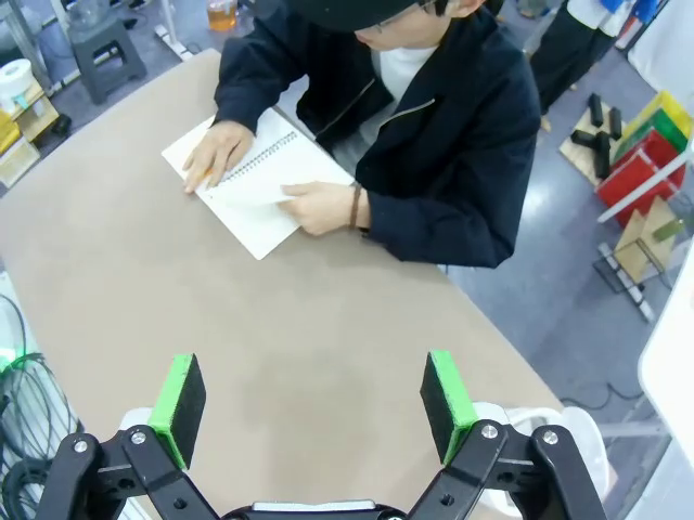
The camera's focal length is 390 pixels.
Input: How far is pixel (537, 200) from pixel (560, 28) (metres)?
Output: ~0.84 meters.
Input: What depth does the camera see pixel (348, 105) at (metres)?
Output: ~0.71 meters.
Input: What depth would a depth sensor at the camera report for pixel (537, 200) (metres)?
Output: ~1.76 meters.
Input: Give the depth of pixel (560, 28) relative to the camera. Use metres.
Output: ~1.23 meters.
Input: Find the real distance, not the image one, between pixel (201, 48) and pixel (104, 322). Use metres.
Output: ~1.86 meters.
Input: In this picture, how far from the camera is pixel (201, 48) (metres)?
Output: ~1.81 meters.
